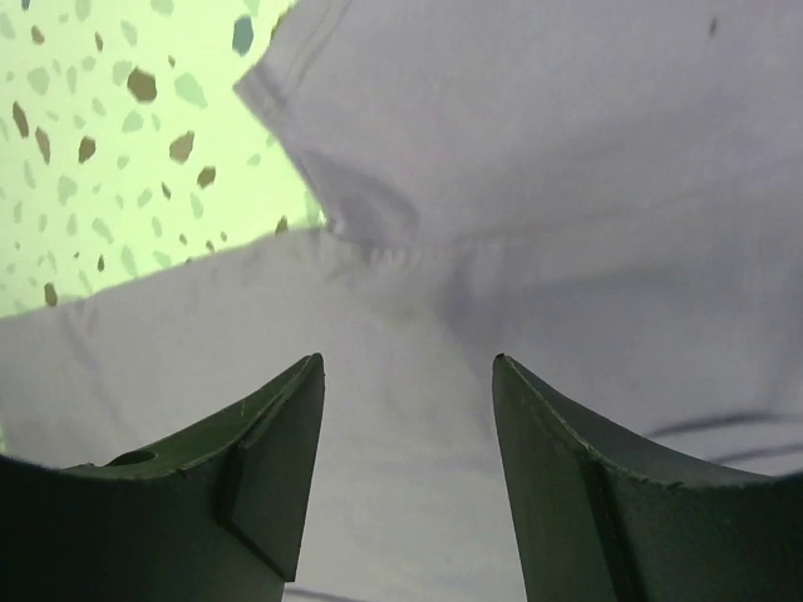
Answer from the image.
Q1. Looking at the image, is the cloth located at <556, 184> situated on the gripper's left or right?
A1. Right, as far as I can tell.

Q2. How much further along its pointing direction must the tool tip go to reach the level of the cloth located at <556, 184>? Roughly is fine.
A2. I'd say 7 centimetres.

